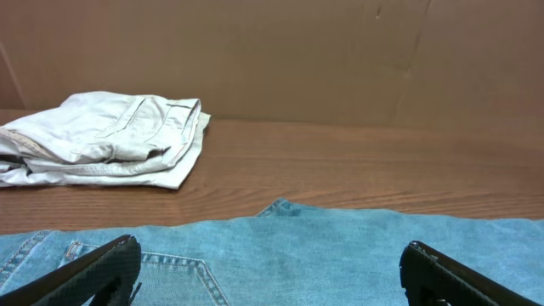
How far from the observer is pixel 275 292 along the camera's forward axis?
0.264 m

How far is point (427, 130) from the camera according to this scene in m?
0.667

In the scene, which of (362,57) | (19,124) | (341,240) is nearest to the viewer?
(341,240)

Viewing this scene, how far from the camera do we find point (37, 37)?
519 mm

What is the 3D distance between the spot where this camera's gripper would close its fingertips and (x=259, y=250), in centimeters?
22.4

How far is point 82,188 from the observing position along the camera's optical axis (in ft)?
1.213

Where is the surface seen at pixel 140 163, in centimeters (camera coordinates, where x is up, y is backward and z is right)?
(-1.4, -39.1, -18.8)

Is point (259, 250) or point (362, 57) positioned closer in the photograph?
point (259, 250)

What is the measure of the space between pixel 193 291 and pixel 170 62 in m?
0.454

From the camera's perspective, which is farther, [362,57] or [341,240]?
[362,57]

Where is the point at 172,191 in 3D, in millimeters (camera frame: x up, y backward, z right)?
(-52, -382, -138)

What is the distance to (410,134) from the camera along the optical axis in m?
0.632

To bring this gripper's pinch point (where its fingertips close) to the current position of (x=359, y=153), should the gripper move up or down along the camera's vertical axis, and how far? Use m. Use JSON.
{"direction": "up", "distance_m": 0.035}

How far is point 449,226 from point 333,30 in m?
0.402

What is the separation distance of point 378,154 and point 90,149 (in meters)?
0.485

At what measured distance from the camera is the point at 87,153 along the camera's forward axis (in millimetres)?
376

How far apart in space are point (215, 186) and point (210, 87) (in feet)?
0.886

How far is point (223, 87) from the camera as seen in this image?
590mm

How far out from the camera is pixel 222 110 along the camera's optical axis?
2.024ft

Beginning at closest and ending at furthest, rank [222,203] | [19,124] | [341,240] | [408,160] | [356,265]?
[356,265] → [341,240] → [222,203] → [19,124] → [408,160]

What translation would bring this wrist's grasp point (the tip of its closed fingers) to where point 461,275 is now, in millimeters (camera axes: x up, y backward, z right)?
(3, 27, 48)

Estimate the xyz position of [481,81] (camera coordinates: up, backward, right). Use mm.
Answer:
(166, -622, 476)

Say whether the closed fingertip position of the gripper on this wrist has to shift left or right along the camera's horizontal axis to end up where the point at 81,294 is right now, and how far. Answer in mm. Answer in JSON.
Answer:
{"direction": "left", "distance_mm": 46}

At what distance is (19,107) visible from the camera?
58.4 centimetres

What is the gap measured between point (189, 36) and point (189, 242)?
40.4 cm

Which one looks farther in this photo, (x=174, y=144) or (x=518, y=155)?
(x=518, y=155)

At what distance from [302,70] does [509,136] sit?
1.824ft
